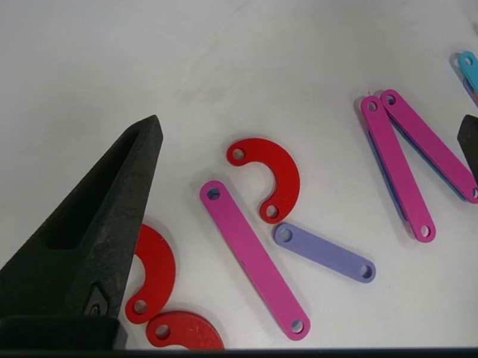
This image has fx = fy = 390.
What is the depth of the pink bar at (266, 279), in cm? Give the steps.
Physical span ≈ 13.0 cm
Endpoints: (206, 183), (303, 337)
Apparent span = sqrt((303 - 206)^2 + (337 - 183)^2) = 182 px
Depth = focal length * physical span / apparent span = 390 * 13.0 / 182 = 27.9 cm
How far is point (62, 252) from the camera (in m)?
0.07
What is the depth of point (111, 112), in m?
0.28
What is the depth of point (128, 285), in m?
0.26
